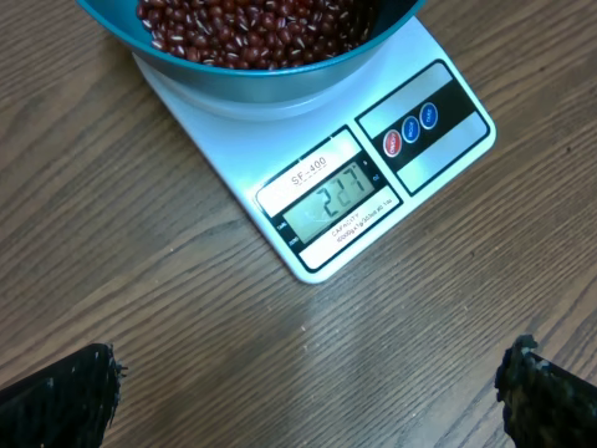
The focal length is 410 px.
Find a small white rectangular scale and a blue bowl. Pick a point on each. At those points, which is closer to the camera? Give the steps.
Small white rectangular scale: at (328, 169), depth ≈ 22.7 cm
Blue bowl: at (245, 86), depth ≈ 15.8 cm
Compare the depths: 15.8 < 22.7
Closer: blue bowl
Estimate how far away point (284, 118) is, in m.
0.225
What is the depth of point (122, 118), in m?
0.239
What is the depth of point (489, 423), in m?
0.233
